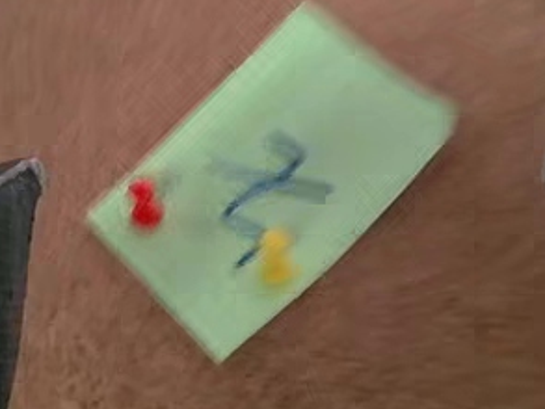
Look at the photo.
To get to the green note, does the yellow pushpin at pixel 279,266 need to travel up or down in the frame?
up

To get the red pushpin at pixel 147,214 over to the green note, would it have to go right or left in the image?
right

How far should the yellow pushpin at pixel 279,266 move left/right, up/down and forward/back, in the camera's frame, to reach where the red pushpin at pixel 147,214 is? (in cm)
3.0 to the left / 1.0 up / 1.0 forward

